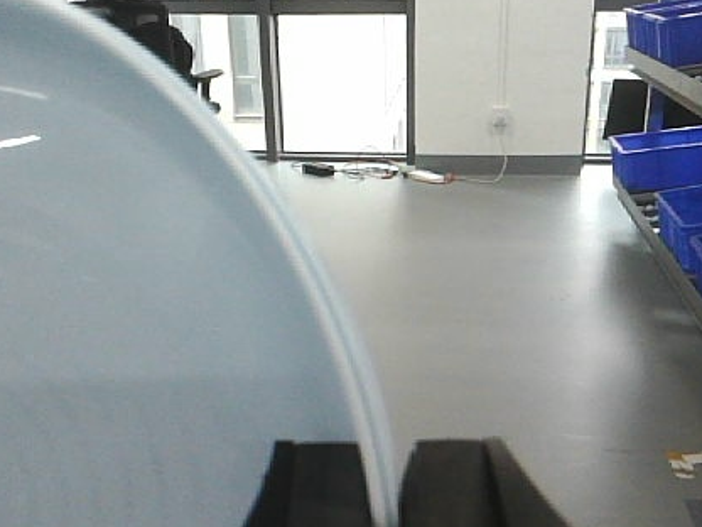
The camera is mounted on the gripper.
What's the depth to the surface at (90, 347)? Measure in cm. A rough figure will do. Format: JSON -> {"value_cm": 14}
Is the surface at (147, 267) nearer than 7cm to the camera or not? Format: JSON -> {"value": false}
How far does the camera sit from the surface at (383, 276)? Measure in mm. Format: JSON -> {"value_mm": 3092}
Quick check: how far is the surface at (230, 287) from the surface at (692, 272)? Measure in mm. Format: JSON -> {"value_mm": 2465}
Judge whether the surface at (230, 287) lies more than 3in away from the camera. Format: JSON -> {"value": true}
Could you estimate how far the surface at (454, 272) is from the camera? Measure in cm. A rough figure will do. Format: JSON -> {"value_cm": 312}
